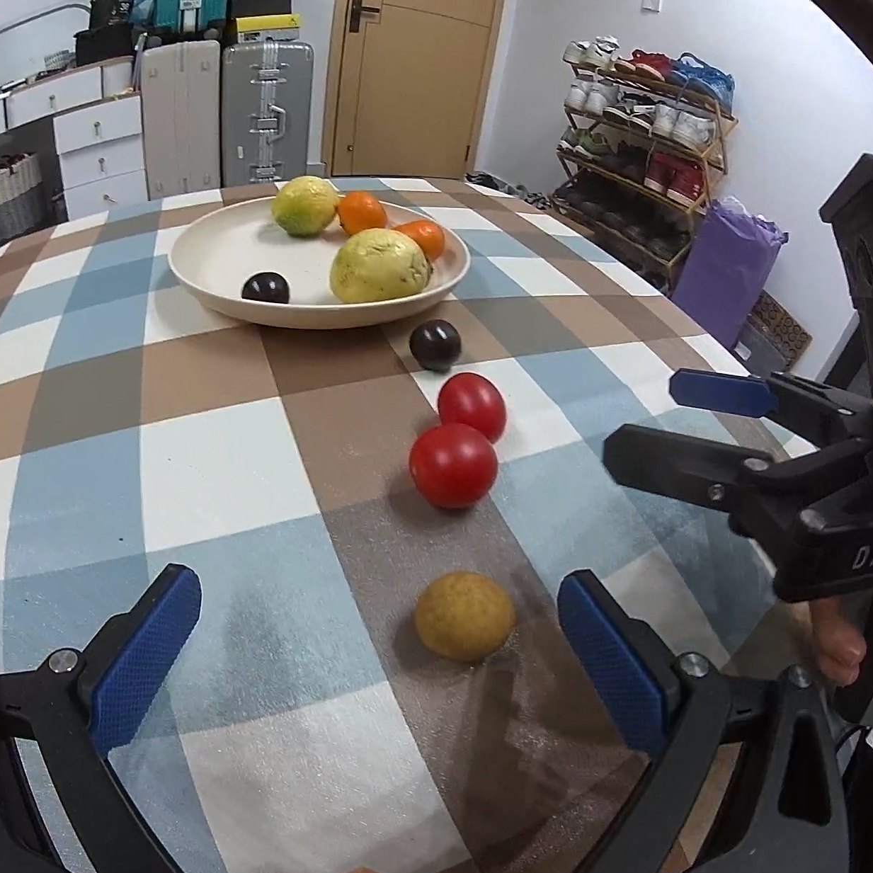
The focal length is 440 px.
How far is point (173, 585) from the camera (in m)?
0.094
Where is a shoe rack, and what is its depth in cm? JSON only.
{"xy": [634, 134], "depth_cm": 116.4}
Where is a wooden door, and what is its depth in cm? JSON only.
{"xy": [411, 86], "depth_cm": 187.7}
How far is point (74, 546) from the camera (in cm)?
14.6
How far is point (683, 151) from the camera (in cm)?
99.5
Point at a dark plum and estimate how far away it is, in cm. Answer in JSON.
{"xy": [436, 344], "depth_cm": 22.9}
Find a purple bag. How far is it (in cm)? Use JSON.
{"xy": [723, 277], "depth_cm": 107.9}
